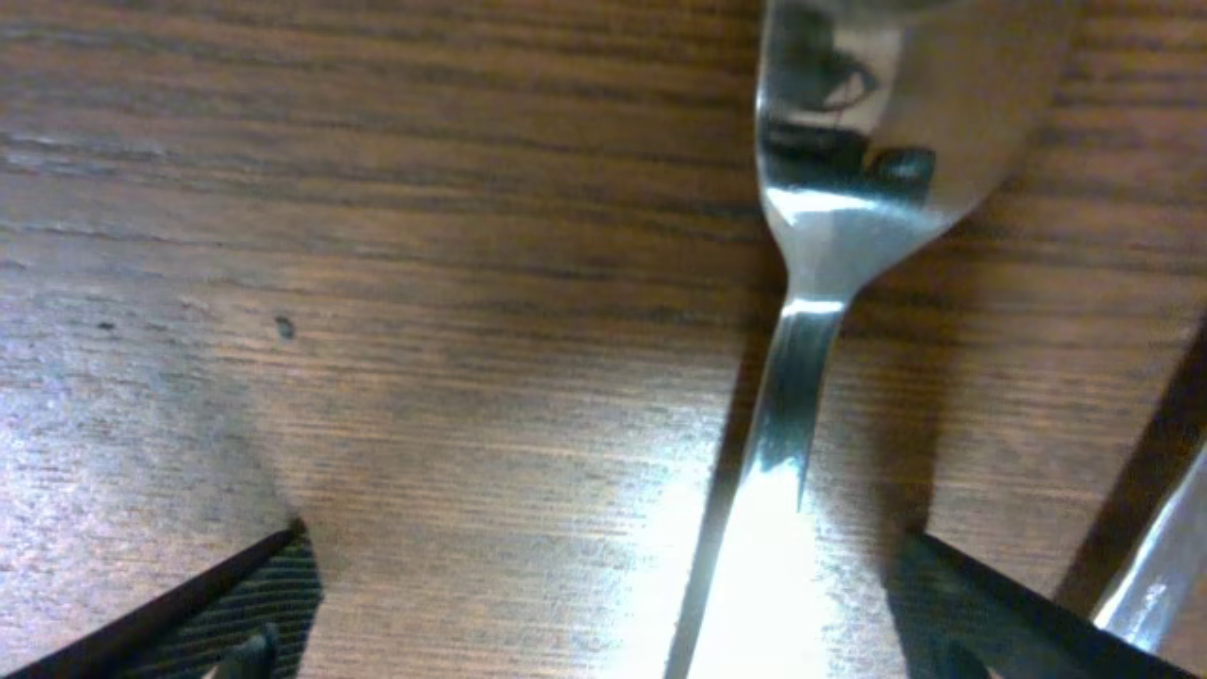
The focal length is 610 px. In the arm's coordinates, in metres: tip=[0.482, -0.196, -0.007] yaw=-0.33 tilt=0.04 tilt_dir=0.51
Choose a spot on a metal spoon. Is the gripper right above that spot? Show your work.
Metal spoon: pixel (902, 82)
Where the gripper would land: (596, 555)
Offset right in the image: about 0.033 m
Offset up in the image: about 0.070 m
Image right, in the arm's axes = (cos(yaw), sin(yaw)) = (cos(-0.33), sin(-0.33)) = (0.946, -0.324)
Image up, in the arm's axes = (-sin(yaw), cos(yaw)) = (0.324, 0.946)
Move = offset right * image right + offset up * image up = 0.033 * (0.946, -0.324) + 0.070 * (0.324, 0.946) = (0.054, 0.056) m
Goal = tip + move = (0.482, -0.196) + (0.054, 0.056) = (0.536, -0.140) m
Length of the move = sqrt(0.054^2 + 0.056^2) = 0.078 m
Lined up (within 0.02 m)? 0.078 >= 0.02, so no
